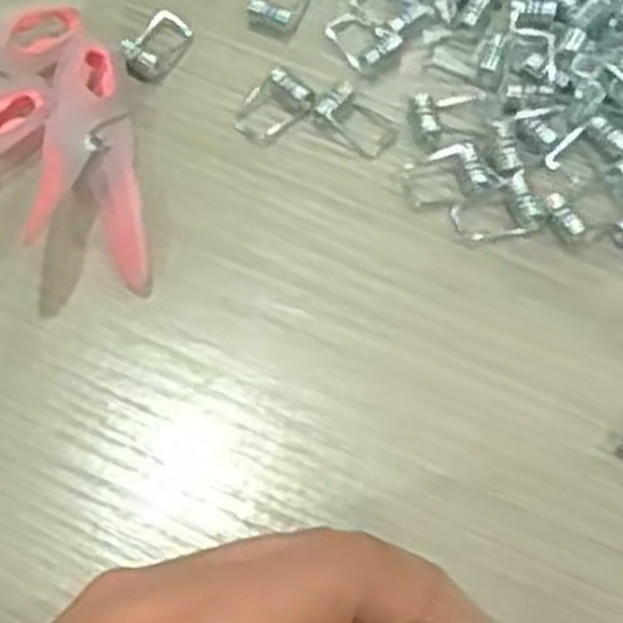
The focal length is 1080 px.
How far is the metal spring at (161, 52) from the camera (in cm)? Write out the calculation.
Edge pixels: (128, 76), (184, 20)
Real span ≈ 2.5 cm
Span in pixels = sqrt((184 - 128)^2 + (76 - 20)^2) = 79 px
Distance from the camera = focal length * real span / span in pixels = 1080 * 2.5 / 79 = 34.2 cm
